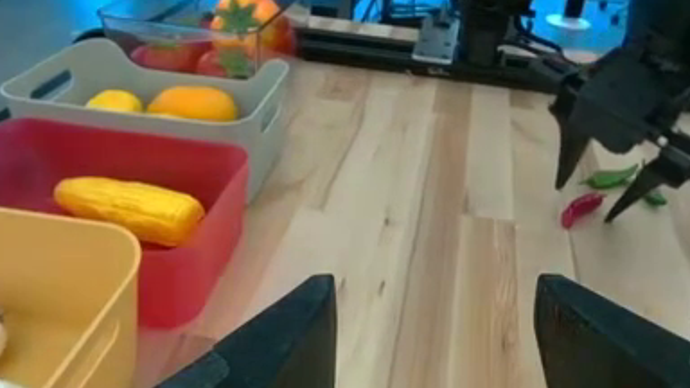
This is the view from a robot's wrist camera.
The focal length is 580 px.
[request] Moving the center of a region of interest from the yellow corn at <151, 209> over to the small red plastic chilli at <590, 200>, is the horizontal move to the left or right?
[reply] Right.
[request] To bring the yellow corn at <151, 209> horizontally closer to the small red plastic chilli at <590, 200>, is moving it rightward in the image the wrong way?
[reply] No.
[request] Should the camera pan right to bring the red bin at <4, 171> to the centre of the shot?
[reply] No.
